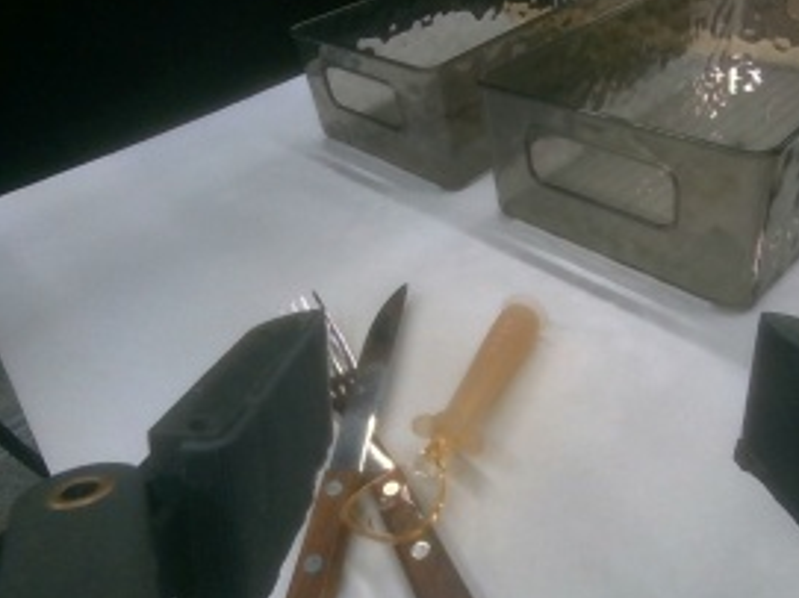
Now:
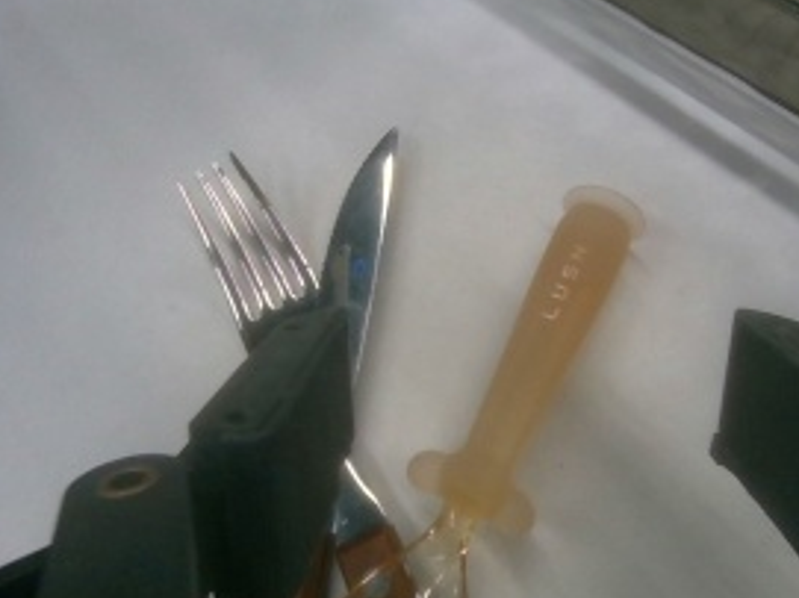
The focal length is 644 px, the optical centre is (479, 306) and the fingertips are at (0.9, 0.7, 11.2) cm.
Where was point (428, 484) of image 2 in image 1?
[424, 430]
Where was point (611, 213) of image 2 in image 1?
[529, 310]
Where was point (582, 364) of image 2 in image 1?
[515, 388]
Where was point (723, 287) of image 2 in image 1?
[595, 350]
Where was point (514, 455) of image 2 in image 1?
[474, 415]
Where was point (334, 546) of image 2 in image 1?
[358, 477]
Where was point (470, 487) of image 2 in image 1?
[449, 427]
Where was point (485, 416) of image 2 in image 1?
[457, 394]
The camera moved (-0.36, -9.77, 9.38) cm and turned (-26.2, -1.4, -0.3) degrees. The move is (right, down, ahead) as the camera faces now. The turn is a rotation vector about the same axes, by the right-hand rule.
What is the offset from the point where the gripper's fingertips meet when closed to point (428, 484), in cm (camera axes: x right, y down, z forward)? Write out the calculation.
Match in image 1: (424, 430)
Lens distortion: small
Corrected for the turn = (424, 430) rotated by (26.2, 1.4, 0.3) degrees = (439, 130)
Disparity in y = 130 - 484 = -354 px
Pixels from centre = 130 - 306 = -176 px
Depth = (focal length * move down - pixels from centre * move ahead) / disparity = (644 * (-9.77) - (-176) * 9.38) / (-354) = (-6291.88 - (-1650.88)) / (-354) = -4641 / (-354) = 13.1 cm
Right of the camera = (x - centre x) * depth / focal length = (428 - 479) * 13.1 / 644 = -1.0 cm
Down from the camera = (y - centre y) * depth / focal length = (484 - 306) * 13.1 / 644 = 3.6 cm
From the fingertips = (right, down, depth) - fingertips = (-1.0, 3.6, 13.1) - (0.9, 0.7, 11.2) = (-1.9, 2.9, 1.9) cm
Between the fingers? no
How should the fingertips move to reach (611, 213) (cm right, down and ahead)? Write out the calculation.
Match in image 1: (529, 310)
Lens distortion: small
Corrected for the turn = (529, 310) rotated by (26.2, 1.4, 0.3) degrees = (552, -6)
Disparity in y = -6 - 213 = -219 px
Pixels from centre = -6 - 306 = -312 px
Depth = (focal length * move down - pixels from centre * move ahead) / disparity = (644 * (-9.77) - (-312) * 9.38) / (-219) = (-6291.88 - (-2926.56)) / (-219) = -3365.32 / (-219) = 15.4 cm
Right of the camera = (x - centre x) * depth / focal length = (611 - 479) * 15.4 / 644 = 3.2 cm
Down from the camera = (y - centre y) * depth / focal length = (213 - 306) * 15.4 / 644 = -2.2 cm
From the fingertips = (right, down, depth) - fingertips = (3.2, -2.2, 15.4) - (0.9, 0.7, 11.2) = (2.3, -2.9, 4.2) cm
Between the fingers? no
